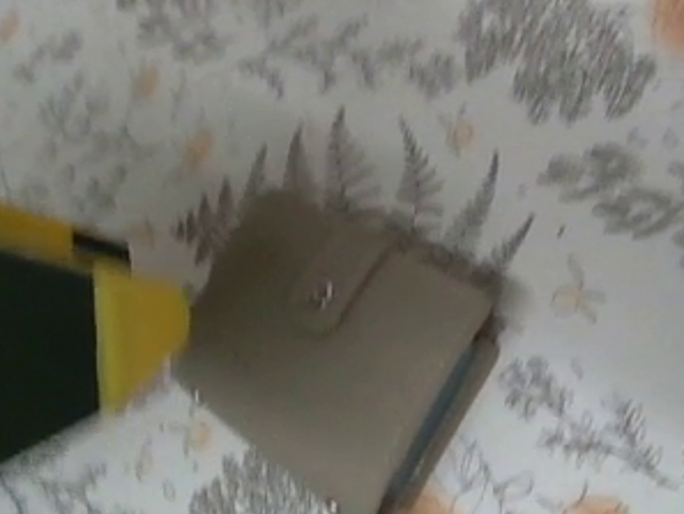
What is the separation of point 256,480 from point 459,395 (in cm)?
8.2

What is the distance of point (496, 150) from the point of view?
301mm

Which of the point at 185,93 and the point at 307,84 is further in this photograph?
the point at 185,93

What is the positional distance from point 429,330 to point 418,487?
0.155ft

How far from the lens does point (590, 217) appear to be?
274mm

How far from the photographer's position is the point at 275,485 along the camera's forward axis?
0.305 m

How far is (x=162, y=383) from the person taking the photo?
1.145ft

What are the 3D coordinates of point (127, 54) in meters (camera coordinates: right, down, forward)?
(-0.103, -0.098, 0.434)

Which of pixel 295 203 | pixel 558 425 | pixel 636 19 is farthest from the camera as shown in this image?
pixel 295 203

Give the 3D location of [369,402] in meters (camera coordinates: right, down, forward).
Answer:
(0.009, 0.044, 0.279)

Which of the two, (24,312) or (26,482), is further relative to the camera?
(26,482)

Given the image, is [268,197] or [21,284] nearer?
[21,284]

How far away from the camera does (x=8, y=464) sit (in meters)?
0.207

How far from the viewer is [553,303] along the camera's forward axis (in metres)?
0.271

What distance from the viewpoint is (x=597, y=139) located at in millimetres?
281

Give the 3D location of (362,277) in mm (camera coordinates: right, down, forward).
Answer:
(7, 6, 293)

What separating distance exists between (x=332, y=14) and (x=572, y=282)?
0.527 ft

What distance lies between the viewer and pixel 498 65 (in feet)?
1.021

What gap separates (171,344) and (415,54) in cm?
15.7

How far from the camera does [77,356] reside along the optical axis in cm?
21.1

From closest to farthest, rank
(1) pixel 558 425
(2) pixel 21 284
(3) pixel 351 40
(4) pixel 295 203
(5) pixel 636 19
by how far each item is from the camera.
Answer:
(2) pixel 21 284, (1) pixel 558 425, (5) pixel 636 19, (4) pixel 295 203, (3) pixel 351 40

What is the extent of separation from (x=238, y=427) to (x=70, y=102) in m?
0.220

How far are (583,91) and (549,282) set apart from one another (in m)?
0.065
